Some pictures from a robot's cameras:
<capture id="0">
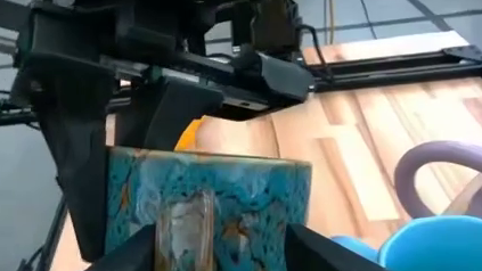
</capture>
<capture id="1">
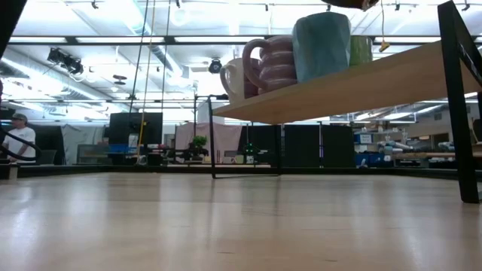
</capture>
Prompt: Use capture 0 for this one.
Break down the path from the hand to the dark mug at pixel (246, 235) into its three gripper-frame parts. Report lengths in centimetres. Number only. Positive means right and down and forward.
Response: (0.5, -0.3, -0.5)

